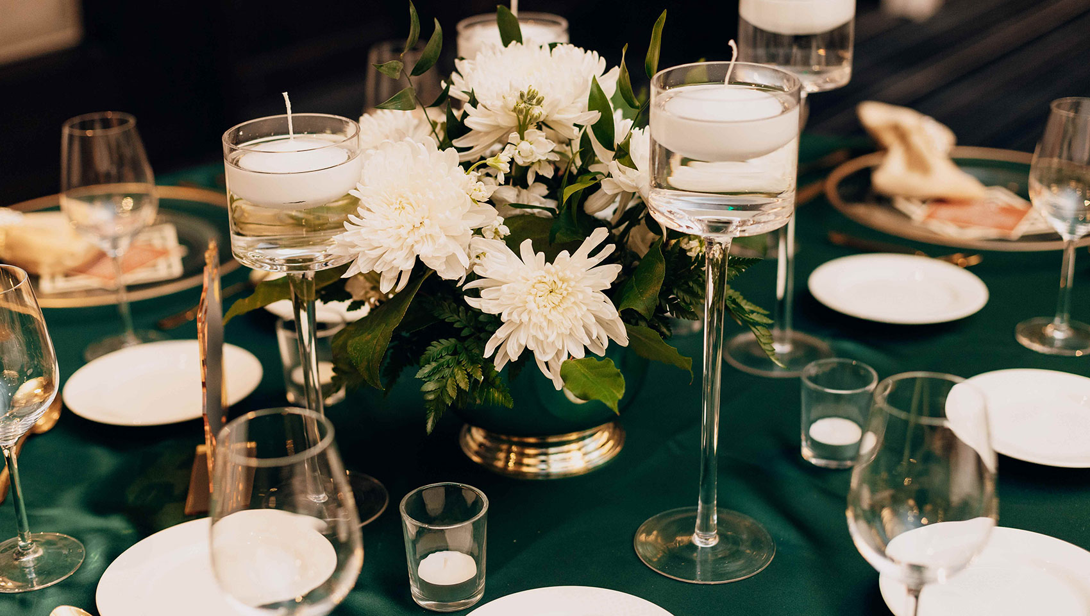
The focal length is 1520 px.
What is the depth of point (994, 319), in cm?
122.8
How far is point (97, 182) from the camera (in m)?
1.23
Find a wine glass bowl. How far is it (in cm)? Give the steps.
Pixel: (923, 479)
Endpoints: (910, 612), (932, 374)
Size in the image = sqrt((932 - 910)^2 + (612 - 374)^2) = 239 px
True size ≈ 11.9 cm
Depth = focal length * true size / size in the image = 1520 * 11.9 / 239 = 75.7 cm
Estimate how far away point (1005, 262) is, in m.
1.33
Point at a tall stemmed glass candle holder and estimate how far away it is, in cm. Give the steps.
Pixel: (719, 206)
Endpoints: (701, 581), (727, 62)
Size in the image = sqrt((727 - 701)^2 + (581 - 62)^2) = 520 px
True size ≈ 29.3 cm
Depth = focal length * true size / size in the image = 1520 * 29.3 / 520 = 85.6 cm
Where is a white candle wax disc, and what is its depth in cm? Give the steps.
Pixel: (722, 121)
Endpoints: (651, 121), (798, 122)
Size in the image = sqrt((798 - 651)^2 + (122 - 121)^2) = 147 px
True size ≈ 8.1 cm
Depth = focal length * true size / size in the image = 1520 * 8.1 / 147 = 83.8 cm
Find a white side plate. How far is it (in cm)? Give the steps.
Pixel: (154, 384)
Endpoints: (62, 394), (261, 369)
Size in the image = sqrt((261 - 62)^2 + (394 - 369)^2) = 201 px
True size ≈ 15.0 cm
Depth = focal length * true size / size in the image = 1520 * 15.0 / 201 = 113.4 cm
